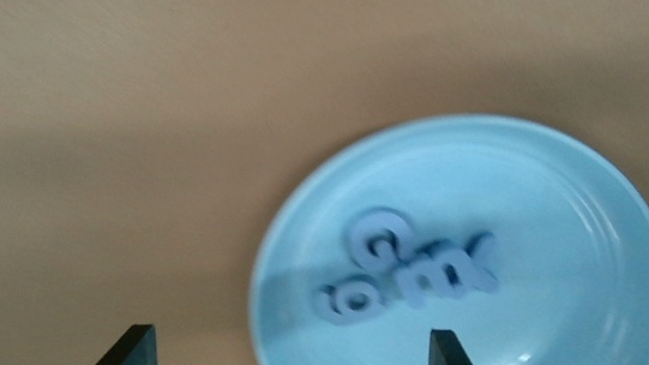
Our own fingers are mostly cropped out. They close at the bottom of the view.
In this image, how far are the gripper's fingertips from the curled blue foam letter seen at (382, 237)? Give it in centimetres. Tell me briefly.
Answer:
Something like 8.4 centimeters.
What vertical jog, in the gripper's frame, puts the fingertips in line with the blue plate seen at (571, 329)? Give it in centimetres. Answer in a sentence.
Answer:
Move 2.5 centimeters down.
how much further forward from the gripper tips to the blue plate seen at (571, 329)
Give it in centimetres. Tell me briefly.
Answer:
7.6 centimeters forward.
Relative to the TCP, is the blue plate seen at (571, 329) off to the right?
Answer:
yes
